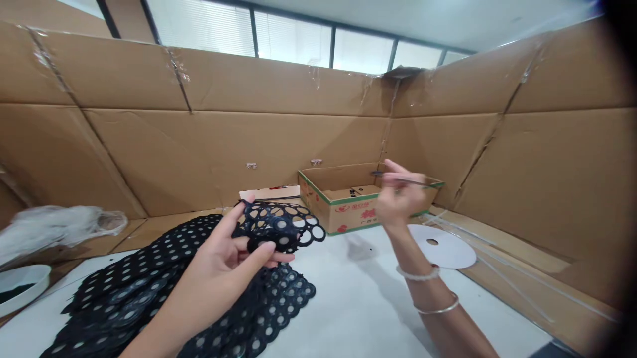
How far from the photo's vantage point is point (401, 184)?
0.752 ft

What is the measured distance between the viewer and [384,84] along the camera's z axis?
57.4 cm

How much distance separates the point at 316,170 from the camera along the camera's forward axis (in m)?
0.669

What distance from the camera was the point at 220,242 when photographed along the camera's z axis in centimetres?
14.9

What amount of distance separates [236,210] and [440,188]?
617mm

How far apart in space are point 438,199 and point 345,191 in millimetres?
336

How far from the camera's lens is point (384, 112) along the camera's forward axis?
63.7 centimetres

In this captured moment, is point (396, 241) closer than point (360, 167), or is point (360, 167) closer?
point (396, 241)

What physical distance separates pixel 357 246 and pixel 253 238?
0.374 metres

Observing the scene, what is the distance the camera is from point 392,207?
0.777 ft

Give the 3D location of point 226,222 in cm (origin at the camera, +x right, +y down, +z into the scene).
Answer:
(-8.6, 6.2, 16.1)

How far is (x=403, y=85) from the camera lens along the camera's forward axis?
57.6 centimetres

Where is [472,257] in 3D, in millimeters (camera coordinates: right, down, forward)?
(398, 268, 396)

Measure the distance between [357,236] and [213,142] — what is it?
586 mm

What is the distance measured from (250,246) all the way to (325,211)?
11.85 inches

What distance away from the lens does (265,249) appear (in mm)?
160

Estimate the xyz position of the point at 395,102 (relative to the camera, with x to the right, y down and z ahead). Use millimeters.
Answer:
(324, -378, 615)

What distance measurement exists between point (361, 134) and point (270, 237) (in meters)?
0.625

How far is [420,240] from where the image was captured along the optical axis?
457 mm
